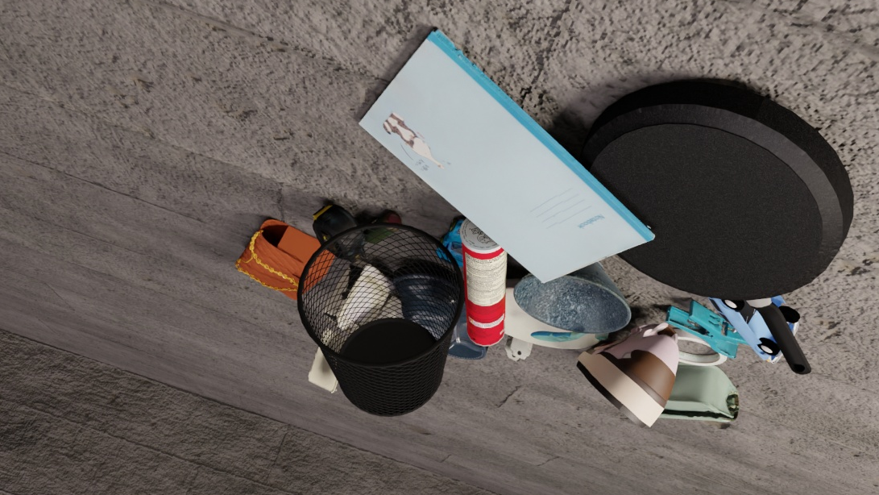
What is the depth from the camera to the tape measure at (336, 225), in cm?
91.9
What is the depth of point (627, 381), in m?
0.923
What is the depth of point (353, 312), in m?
1.037
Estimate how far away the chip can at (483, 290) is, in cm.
87.6
